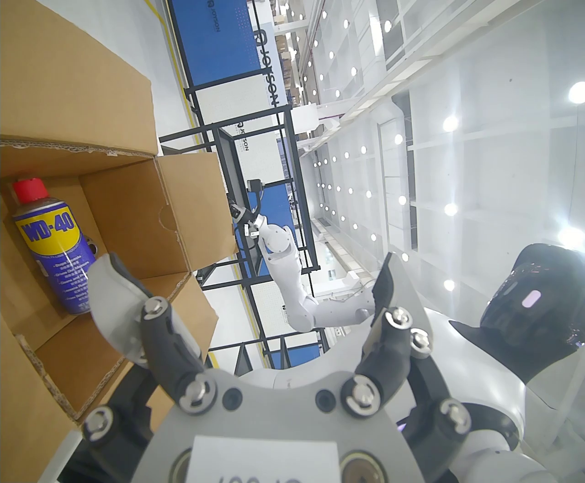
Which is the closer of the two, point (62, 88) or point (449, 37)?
point (62, 88)

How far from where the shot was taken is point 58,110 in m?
0.180

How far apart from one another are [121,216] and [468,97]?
19.346ft

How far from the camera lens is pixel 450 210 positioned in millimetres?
4655

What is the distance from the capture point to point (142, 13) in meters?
1.872

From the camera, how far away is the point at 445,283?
16.804 feet

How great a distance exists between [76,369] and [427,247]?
6.537 m

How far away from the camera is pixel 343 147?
7132 mm

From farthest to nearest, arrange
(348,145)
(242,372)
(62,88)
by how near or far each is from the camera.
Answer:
(348,145)
(242,372)
(62,88)

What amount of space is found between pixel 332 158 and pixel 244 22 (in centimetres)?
538.1

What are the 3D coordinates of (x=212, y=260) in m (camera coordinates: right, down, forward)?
(-0.147, 0.032, 0.482)

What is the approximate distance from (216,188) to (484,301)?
5.946m

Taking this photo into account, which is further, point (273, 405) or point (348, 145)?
point (348, 145)

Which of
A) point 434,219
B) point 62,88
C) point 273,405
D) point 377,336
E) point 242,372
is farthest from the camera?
point 434,219

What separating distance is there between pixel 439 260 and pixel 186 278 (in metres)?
6.228

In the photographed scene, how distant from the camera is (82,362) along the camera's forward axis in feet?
0.809

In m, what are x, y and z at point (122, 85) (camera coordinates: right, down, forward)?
(-0.208, -0.211, 0.272)

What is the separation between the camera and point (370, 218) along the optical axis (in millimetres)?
6767

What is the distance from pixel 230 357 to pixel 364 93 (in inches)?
262.24

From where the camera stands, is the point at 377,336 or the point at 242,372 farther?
the point at 242,372

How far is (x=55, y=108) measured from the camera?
0.177 m

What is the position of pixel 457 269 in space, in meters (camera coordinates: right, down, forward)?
(4.023, 0.547, 4.785)

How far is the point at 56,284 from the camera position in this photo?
28.5 cm
